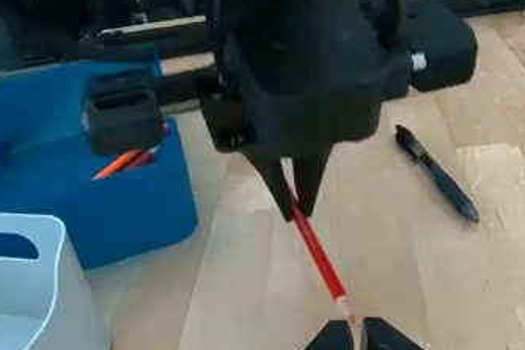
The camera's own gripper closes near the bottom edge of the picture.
* **the black pen located at (459, 201) left or right of hand:** Right.
* **the black pen located at (459, 201) forward separation from the jaw tips along the tool axis:** 237 mm.
